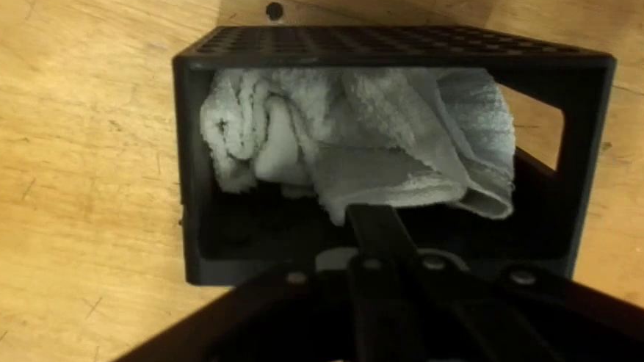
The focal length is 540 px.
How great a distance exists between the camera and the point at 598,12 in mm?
295

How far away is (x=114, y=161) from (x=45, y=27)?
8.1 centimetres

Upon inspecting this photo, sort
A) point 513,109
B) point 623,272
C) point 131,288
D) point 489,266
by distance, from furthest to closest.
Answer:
1. point 623,272
2. point 131,288
3. point 513,109
4. point 489,266

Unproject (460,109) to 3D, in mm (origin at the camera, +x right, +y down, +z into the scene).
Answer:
(54, -28, 217)

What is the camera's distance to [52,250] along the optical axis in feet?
1.043

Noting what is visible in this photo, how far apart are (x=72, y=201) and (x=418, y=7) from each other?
224 mm

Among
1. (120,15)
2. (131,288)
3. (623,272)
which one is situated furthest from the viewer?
(623,272)

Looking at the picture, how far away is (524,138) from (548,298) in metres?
0.215

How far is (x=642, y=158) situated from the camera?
0.327m

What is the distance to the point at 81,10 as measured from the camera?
0.891 feet

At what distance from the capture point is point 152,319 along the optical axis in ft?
1.116

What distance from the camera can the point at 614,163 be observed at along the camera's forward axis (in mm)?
327

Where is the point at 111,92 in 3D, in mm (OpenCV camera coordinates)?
(-116, -49, 287)

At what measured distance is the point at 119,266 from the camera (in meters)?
0.325

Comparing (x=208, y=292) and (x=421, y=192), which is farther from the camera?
(x=208, y=292)

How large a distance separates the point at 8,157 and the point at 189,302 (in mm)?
139

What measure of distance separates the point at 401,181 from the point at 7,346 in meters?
0.293

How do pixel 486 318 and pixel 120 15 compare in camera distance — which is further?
pixel 120 15

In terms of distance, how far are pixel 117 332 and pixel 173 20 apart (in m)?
0.201

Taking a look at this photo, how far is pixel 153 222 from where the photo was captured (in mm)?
317

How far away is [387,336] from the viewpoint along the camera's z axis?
3.79 inches

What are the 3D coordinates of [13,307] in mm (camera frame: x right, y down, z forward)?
(-196, 81, 329)
